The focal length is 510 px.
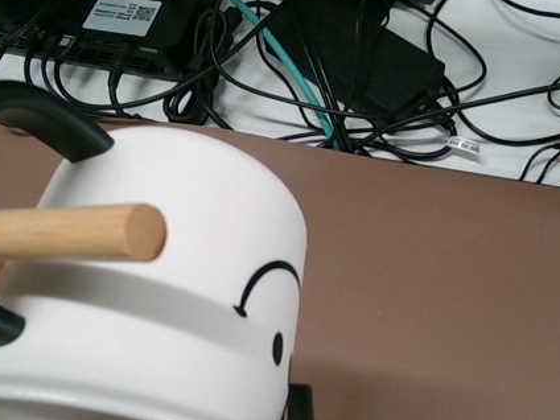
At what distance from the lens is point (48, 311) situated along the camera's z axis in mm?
116

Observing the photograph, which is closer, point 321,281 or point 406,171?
point 321,281

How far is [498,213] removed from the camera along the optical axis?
0.440 meters

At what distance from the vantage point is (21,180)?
1.657 feet

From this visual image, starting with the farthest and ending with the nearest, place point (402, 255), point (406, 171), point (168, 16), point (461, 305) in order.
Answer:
1. point (168, 16)
2. point (406, 171)
3. point (402, 255)
4. point (461, 305)

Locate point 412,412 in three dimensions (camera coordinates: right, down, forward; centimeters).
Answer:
(9.9, 15.1, 36.8)

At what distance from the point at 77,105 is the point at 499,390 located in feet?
1.517

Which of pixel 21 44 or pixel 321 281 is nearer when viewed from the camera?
pixel 321 281

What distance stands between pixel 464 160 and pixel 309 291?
0.198 m

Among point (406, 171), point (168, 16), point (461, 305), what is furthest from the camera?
point (168, 16)

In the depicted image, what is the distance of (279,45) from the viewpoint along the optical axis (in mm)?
500

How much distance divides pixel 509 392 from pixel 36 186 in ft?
1.489

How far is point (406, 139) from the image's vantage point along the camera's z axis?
19.59 inches

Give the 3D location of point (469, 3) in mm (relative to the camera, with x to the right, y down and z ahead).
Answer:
(214, -233, 578)

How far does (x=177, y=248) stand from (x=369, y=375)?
29.7 centimetres

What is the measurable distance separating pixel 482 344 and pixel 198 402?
331 mm

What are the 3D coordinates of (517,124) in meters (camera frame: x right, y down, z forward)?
(0.234, -0.084, 0.495)

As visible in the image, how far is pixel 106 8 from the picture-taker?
0.557m

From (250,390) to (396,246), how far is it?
0.328 meters

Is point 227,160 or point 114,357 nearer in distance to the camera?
point 114,357

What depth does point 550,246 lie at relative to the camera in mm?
420

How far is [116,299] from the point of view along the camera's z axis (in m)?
0.118

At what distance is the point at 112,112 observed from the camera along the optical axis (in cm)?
53.1
